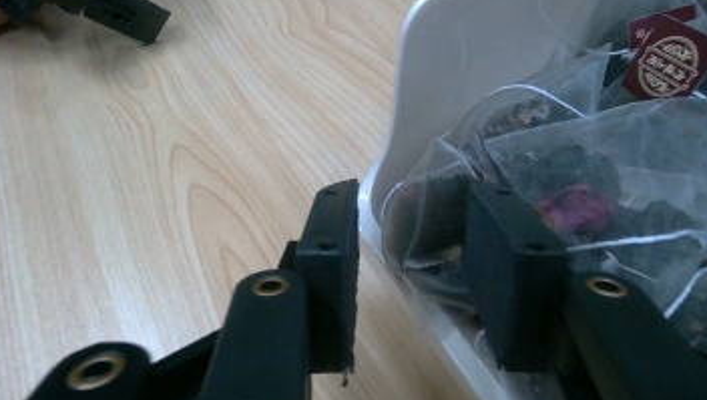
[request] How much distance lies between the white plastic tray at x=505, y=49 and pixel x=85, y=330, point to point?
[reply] It comes to 17.7 centimeters.
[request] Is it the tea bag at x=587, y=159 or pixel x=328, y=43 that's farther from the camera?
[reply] My answer is pixel x=328, y=43.
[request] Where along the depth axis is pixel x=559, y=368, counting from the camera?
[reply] About 6.9 centimeters.
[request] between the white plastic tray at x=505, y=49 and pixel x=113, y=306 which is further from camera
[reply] Pixel x=113, y=306 is further away.
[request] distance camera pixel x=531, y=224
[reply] Roughly 7.7 centimeters.
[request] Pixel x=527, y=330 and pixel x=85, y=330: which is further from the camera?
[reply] Pixel x=85, y=330.
